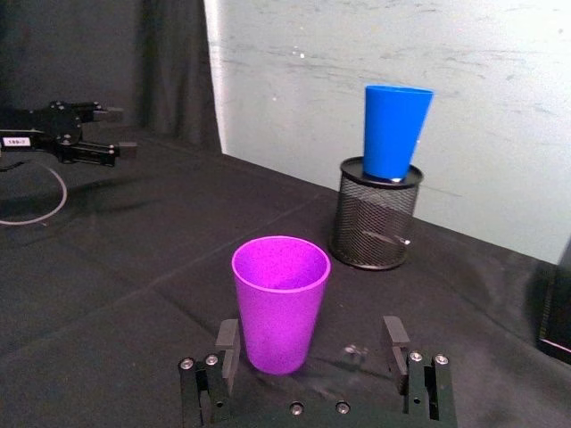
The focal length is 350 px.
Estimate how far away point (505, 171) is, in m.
0.630
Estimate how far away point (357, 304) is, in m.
0.317
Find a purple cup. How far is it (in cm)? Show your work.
Position in the image: (280, 271)
Edge pixels: (253, 364), (288, 236)
Size in the image = √((288 − 253)² + (364 − 236)²) = 133 px
True size ≈ 9.3 cm
Distance from the camera = focal length × true size ÷ size in the image = 350 × 9.3 ÷ 133 = 24.5 cm
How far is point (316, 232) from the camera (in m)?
0.435
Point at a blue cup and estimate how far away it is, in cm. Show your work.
Position in the image: (395, 109)
Edge pixels: (365, 131), (419, 134)
Size in the image = √((419 − 365)² + (134 − 131)²) = 54 px
True size ≈ 4.9 cm
Distance from the camera = focal length × true size ÷ size in the image = 350 × 4.9 ÷ 54 = 31.8 cm
